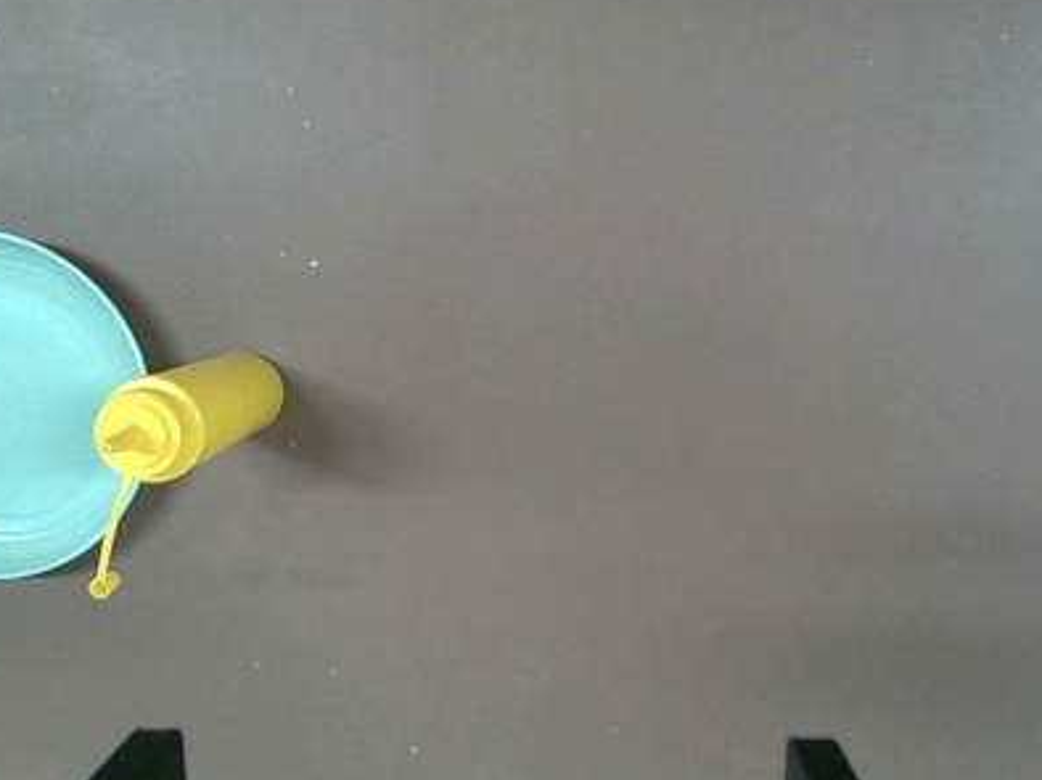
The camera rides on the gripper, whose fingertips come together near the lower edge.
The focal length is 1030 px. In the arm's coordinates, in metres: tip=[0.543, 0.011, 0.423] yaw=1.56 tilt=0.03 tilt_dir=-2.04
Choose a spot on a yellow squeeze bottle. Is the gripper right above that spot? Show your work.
Yellow squeeze bottle: at (170, 421)
Where the gripper would land: (555, 415)
Offset right in the image: about -0.166 m
Offset up in the image: about 0.017 m
Image right, in the arm's axes = (cos(yaw), sin(yaw)) = (cos(1.56), sin(1.56)) = (0.011, 1.000)
Image up, in the arm's axes = (-sin(yaw), cos(yaw)) = (-1.000, 0.011)
Move = offset right * image right + offset up * image up = -0.166 * (0.011, 1.000) + 0.017 * (-1.000, 0.011) = (-0.019, -0.166) m
Target = tip + move = (0.543, 0.011) + (-0.019, -0.166) = (0.524, -0.155) m
Distance to move = sqrt((-0.019)^2 + (-0.166)^2) = 0.167 m
Lined up (within 0.02 m)? 0.167 >= 0.02, so no
